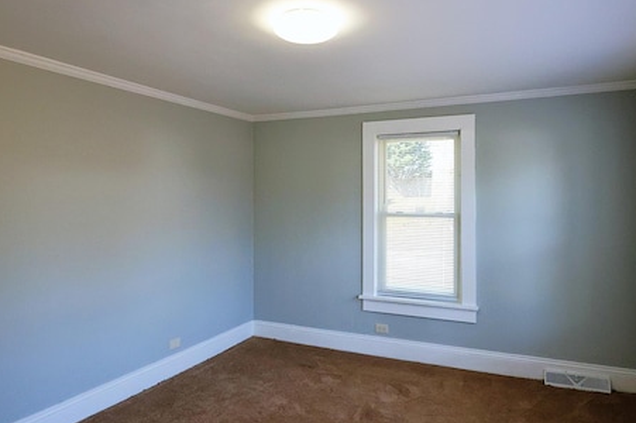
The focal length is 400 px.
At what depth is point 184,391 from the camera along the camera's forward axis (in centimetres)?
335

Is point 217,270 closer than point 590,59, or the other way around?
point 590,59

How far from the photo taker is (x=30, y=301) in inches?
107

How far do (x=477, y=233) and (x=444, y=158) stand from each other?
2.43 ft

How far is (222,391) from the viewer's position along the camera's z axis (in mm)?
3320

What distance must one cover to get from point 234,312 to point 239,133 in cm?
188

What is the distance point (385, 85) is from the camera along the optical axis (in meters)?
3.17

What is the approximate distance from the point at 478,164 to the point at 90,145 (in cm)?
305

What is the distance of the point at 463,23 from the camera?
197 cm

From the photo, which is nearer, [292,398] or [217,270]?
[292,398]

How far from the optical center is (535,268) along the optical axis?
129 inches

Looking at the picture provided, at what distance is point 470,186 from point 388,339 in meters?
1.64

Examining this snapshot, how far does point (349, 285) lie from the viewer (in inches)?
160

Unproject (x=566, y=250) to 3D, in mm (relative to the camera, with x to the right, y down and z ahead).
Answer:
(2043, 318, 3168)

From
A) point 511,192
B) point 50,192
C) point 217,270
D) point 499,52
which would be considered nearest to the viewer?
point 499,52

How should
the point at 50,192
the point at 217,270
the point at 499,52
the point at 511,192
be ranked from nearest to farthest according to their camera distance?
the point at 499,52
the point at 50,192
the point at 511,192
the point at 217,270

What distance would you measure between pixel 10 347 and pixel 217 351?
1.80m

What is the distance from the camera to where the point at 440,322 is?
12.0ft

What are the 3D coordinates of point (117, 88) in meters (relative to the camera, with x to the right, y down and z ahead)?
(-1.50, -0.94, 3.18)

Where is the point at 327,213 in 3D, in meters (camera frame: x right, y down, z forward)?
(0.12, 0.02, 4.17)

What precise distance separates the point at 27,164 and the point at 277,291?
8.22ft

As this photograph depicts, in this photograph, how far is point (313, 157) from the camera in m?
4.21
